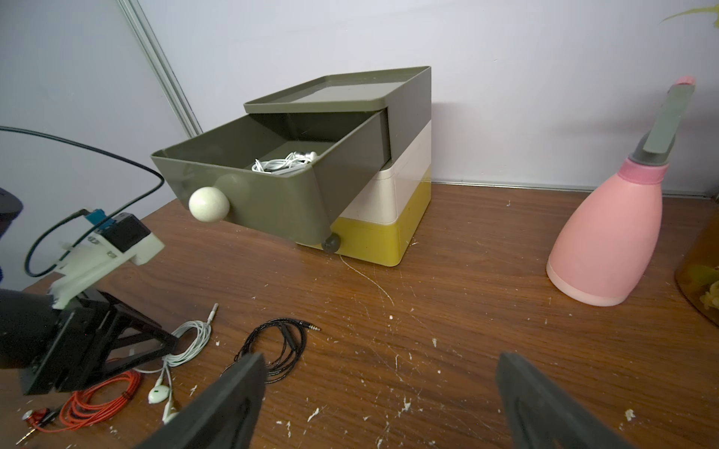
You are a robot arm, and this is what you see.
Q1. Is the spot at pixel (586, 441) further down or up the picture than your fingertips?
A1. Down

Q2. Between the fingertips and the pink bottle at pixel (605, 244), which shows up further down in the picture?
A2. The fingertips

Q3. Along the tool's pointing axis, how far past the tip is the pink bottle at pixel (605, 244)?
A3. 6.3 inches

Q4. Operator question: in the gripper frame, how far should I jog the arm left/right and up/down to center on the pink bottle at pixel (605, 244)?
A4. Right: 9.2 inches, then down: 1.6 inches

